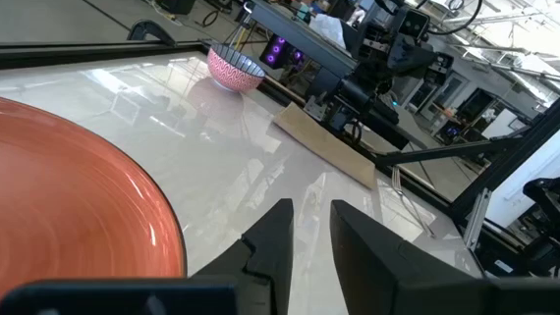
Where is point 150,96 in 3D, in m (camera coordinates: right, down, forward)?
(-0.176, -0.083, 0.434)

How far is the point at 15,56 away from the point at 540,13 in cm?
500.1

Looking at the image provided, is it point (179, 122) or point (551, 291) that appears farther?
point (179, 122)

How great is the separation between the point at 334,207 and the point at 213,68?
1.665 ft

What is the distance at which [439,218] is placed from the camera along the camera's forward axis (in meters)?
0.649

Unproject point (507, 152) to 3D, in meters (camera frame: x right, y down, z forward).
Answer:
(0.487, -0.010, 0.669)

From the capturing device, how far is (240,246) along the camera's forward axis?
71mm

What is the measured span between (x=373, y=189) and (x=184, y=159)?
0.358m

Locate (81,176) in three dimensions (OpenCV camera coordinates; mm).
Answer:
(-138, 13, 221)

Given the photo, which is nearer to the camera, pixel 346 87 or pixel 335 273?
pixel 335 273

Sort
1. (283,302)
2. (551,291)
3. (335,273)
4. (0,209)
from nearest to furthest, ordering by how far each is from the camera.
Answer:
(551,291), (283,302), (0,209), (335,273)

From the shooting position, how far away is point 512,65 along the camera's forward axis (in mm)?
3897

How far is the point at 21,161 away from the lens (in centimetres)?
20.5

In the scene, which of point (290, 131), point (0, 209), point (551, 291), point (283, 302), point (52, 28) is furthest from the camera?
point (52, 28)

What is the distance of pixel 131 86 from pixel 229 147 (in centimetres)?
15.3

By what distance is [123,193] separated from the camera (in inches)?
8.96

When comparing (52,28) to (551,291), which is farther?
(52,28)

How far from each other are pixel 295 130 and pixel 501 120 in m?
3.758

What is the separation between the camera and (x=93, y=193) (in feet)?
0.710

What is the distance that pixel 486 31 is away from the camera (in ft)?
13.267

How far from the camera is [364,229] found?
0.262 feet

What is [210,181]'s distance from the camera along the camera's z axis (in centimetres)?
36.4

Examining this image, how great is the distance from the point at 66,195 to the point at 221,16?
368.2 centimetres
